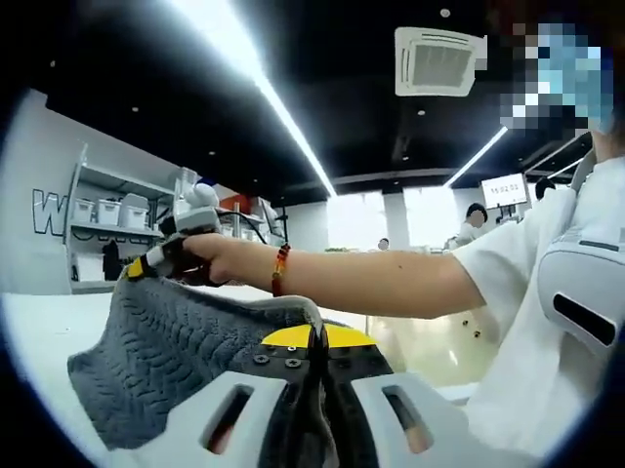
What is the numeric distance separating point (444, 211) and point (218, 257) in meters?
6.638

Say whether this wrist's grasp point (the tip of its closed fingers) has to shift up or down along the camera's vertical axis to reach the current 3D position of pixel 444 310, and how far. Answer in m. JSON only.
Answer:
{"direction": "down", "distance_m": 0.042}

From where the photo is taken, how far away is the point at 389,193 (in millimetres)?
5894

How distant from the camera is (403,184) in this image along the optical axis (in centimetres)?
545.1

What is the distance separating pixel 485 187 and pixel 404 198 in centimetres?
391.9

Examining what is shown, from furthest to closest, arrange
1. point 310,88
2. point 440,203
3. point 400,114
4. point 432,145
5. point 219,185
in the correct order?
point 440,203 → point 219,185 → point 432,145 → point 400,114 → point 310,88

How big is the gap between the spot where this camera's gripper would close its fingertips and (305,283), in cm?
10.4

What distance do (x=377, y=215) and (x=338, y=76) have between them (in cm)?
453.3

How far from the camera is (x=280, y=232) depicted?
231.3cm

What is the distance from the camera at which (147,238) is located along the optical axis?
2.112 m

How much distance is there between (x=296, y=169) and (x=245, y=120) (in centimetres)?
179.6

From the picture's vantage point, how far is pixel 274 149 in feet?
10.878

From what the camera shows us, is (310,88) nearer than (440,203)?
Yes

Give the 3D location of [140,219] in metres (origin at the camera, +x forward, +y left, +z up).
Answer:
(1.651, 1.943, 0.162)

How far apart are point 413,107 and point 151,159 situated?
3897 millimetres

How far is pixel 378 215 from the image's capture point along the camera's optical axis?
5874 millimetres

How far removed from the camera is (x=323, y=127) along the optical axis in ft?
9.276

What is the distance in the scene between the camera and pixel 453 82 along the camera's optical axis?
4.410 feet

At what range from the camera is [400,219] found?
574.5 cm

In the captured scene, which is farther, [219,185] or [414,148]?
[219,185]

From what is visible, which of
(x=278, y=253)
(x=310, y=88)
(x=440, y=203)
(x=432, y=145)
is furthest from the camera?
(x=440, y=203)

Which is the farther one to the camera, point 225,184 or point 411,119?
point 225,184

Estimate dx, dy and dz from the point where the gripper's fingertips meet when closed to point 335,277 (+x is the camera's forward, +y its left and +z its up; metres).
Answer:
(0.101, -0.024, 0.003)

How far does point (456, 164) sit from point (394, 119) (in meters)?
2.394

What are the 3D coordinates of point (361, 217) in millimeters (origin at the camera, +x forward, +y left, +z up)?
(5964, -1334, 490)

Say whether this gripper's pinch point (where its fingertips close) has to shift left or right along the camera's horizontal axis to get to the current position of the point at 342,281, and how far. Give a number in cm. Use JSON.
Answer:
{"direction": "right", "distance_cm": 3.1}

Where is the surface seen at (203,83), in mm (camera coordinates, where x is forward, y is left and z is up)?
(1570, 1255, 1684)
